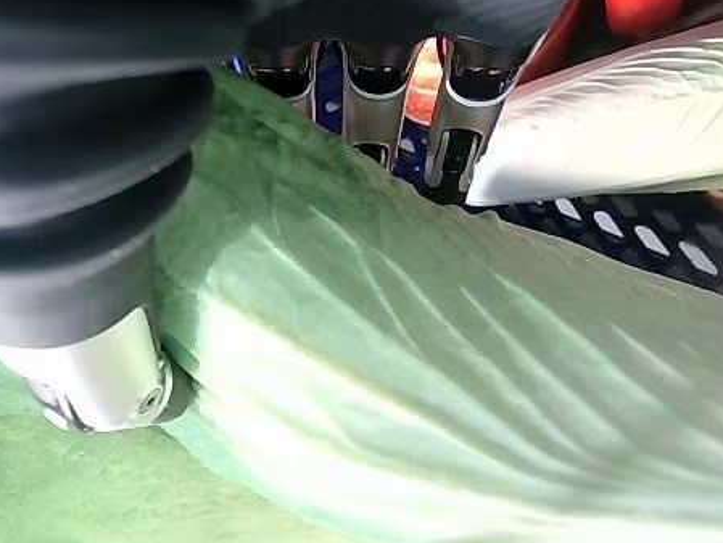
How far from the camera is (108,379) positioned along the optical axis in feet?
0.259

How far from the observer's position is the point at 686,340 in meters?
0.125

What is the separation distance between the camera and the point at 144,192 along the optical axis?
62 millimetres

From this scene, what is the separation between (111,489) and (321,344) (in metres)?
0.061

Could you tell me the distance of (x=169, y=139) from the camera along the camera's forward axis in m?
0.059

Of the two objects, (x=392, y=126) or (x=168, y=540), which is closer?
(x=168, y=540)

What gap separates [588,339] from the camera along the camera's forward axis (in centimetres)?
11.7

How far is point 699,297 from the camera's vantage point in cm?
14.3

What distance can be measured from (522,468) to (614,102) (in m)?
0.223

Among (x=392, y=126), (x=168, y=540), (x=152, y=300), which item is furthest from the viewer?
(x=392, y=126)

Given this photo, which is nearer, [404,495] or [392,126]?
[404,495]

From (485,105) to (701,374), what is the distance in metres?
0.078

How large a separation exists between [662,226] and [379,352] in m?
0.341

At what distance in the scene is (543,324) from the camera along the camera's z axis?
116mm

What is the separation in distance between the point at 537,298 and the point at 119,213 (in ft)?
0.301

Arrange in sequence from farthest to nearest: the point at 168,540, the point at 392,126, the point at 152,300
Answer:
the point at 392,126 > the point at 168,540 > the point at 152,300

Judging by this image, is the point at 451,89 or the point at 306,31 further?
the point at 451,89

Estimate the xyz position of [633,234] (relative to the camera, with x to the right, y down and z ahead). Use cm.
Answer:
(19.0, -2.5, 37.7)

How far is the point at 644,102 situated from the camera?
263mm

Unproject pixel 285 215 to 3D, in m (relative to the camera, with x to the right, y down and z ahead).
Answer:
(-0.015, -0.011, 0.102)

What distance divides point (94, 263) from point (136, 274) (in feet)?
0.043

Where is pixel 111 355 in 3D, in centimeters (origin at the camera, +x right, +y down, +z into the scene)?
(-3.8, 1.3, 7.5)

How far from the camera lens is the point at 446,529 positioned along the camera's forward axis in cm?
10.5
